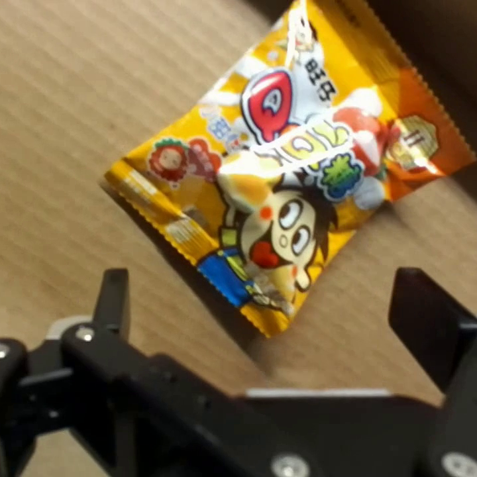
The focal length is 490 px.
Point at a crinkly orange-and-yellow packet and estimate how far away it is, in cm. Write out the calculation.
Position in the image: (318, 133)
Opposite edges: (187, 258), (407, 60)
Size in pixels = sqrt((407 - 187)^2 + (258 - 60)^2) = 296 px
Physical size: about 11.4 cm
Distance = focal length * physical size / size in pixels = 490 * 11.4 / 296 = 18.9 cm
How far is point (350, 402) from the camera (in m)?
0.10
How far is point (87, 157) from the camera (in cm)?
18.4
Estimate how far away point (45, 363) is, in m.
0.11
